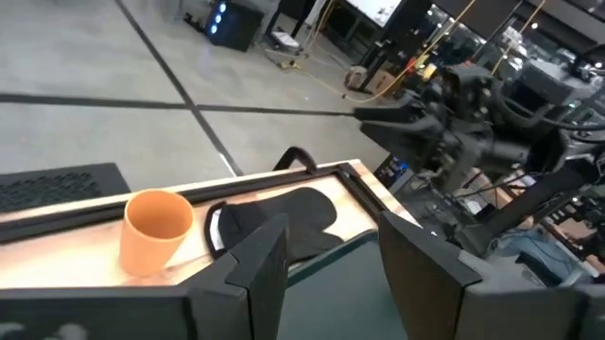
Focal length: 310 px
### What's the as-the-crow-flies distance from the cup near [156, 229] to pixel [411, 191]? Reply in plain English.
The cup near [156, 229] and pixel [411, 191] are 2.66 meters apart.

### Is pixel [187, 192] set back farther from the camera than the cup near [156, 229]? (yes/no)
Yes

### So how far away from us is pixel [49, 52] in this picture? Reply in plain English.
Judging by eye, pixel [49, 52] is 1.91 meters from the camera.

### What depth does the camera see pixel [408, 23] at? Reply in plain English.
Seen from the camera, pixel [408, 23] lies at a depth of 4.42 meters.

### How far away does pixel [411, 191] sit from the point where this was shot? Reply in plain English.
Along the camera's viewing axis, pixel [411, 191] is 2.80 meters out.

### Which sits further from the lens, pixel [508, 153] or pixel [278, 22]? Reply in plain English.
Ranking pixel [278, 22] and pixel [508, 153] by depth, the farther comes out as pixel [278, 22].

